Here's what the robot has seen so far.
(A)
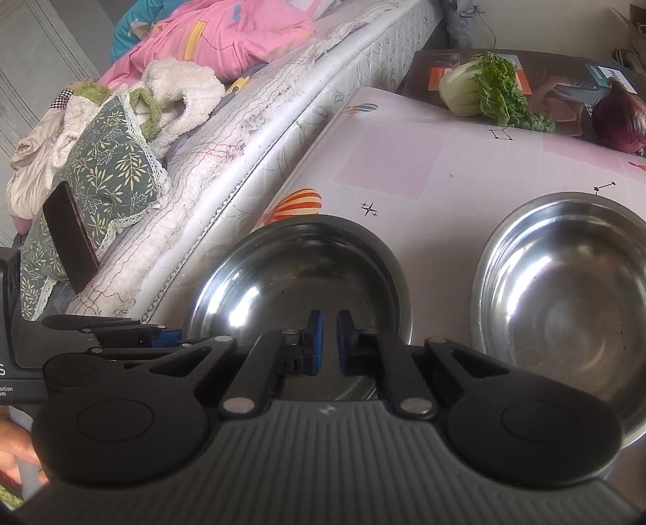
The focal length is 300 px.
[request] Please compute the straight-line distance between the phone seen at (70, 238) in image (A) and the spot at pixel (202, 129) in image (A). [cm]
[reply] 28.0
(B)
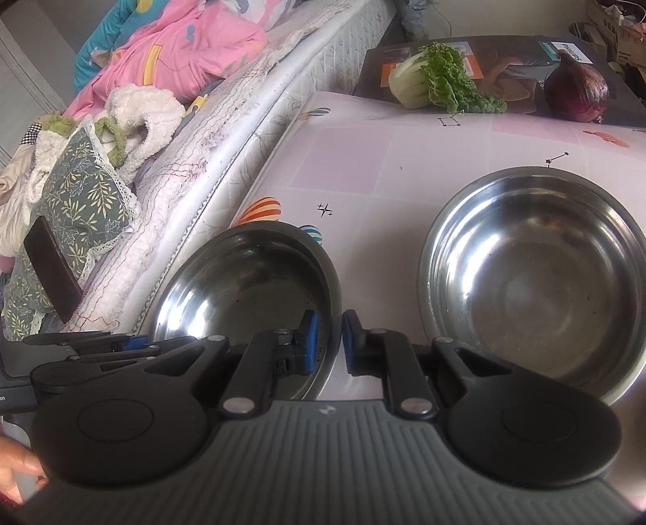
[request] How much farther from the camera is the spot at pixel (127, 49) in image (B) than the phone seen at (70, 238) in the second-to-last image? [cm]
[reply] 15.3
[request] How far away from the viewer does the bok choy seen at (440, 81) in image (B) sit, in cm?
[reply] 32.2
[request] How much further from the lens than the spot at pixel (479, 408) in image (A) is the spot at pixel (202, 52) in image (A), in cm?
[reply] 42.9
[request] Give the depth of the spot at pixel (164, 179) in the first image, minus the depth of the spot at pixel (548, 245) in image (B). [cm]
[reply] 17.8
